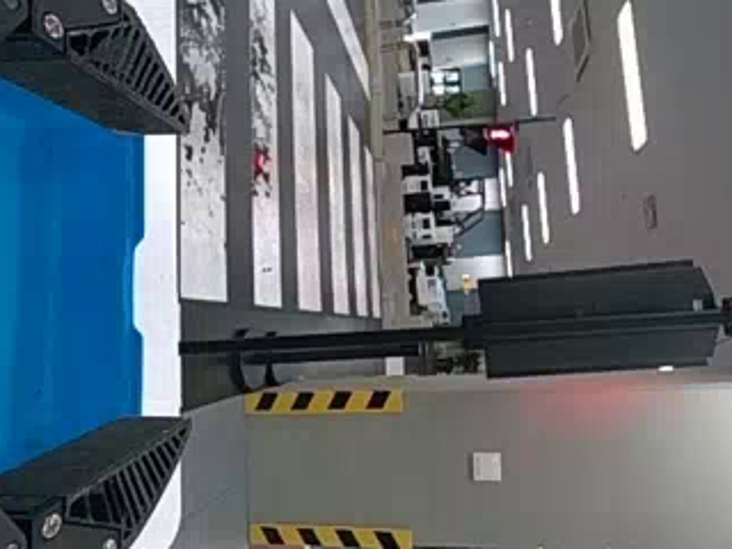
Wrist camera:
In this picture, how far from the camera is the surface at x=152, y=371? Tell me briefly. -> The surface at x=152, y=371 is at a depth of 0.58 m.
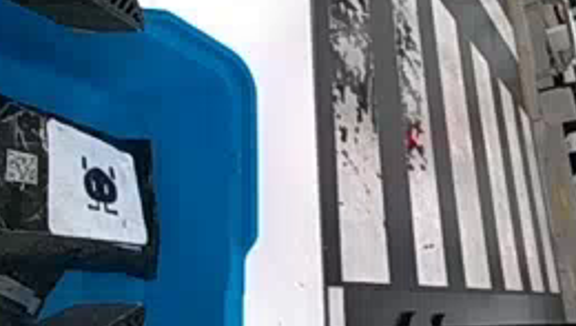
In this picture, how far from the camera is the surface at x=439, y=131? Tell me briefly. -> The surface at x=439, y=131 is at a depth of 3.16 m.
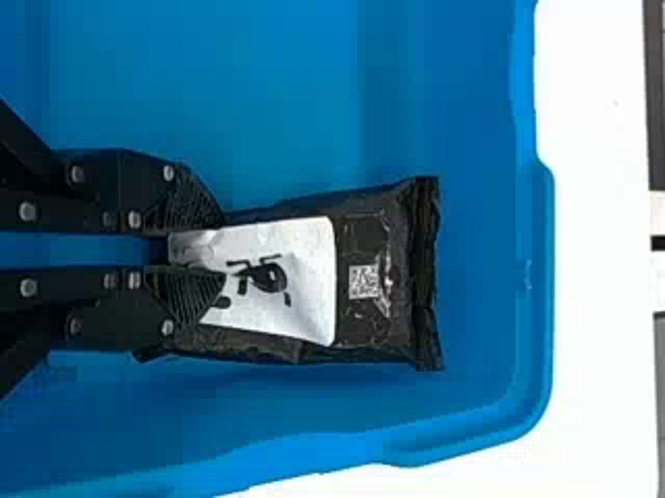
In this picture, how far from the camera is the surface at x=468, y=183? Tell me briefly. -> The surface at x=468, y=183 is at a depth of 0.22 m.
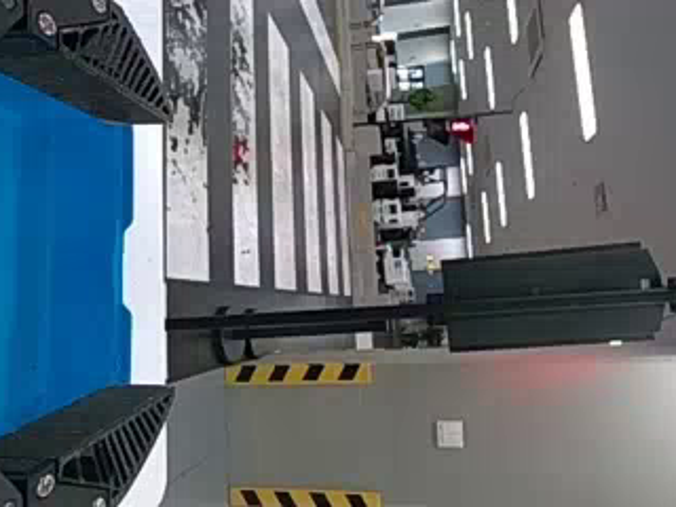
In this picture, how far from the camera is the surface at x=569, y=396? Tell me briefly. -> The surface at x=569, y=396 is at a depth of 2.12 m.
